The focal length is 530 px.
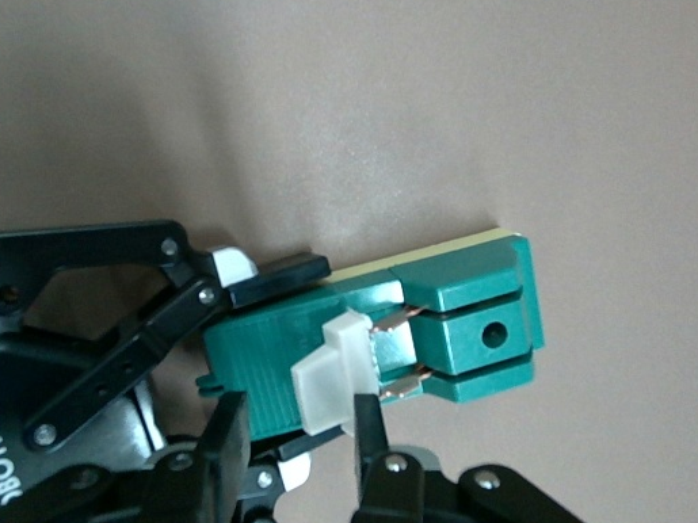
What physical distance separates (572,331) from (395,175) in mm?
105

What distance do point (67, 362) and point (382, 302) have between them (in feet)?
0.322

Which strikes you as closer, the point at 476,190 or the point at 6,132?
the point at 6,132

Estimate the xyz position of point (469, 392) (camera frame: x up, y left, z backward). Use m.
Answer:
(-0.043, -0.039, -0.174)

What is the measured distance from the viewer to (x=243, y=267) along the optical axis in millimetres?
173

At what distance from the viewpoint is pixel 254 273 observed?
6.91 inches

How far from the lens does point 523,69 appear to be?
0.671 ft

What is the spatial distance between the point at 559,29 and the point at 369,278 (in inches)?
4.92

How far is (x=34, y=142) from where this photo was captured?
176mm

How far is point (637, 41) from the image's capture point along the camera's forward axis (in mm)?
212

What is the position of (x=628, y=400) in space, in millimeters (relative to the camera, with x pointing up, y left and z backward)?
(-63, -126, -242)

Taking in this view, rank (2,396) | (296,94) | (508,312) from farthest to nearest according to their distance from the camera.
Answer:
(296,94), (508,312), (2,396)

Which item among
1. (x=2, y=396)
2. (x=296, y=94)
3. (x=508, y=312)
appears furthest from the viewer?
(x=296, y=94)

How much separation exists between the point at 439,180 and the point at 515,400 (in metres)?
0.102

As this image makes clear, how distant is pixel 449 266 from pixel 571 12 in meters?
0.115

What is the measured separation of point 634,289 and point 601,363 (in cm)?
3.6

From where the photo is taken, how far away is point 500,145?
208mm

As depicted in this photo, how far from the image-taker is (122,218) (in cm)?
18.6

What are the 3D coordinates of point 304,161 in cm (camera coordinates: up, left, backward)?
(3.7, 1.7, -19.5)

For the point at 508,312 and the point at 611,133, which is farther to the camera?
the point at 611,133

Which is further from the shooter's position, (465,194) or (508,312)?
(465,194)

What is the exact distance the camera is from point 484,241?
0.655ft

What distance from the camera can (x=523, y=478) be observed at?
11.3cm
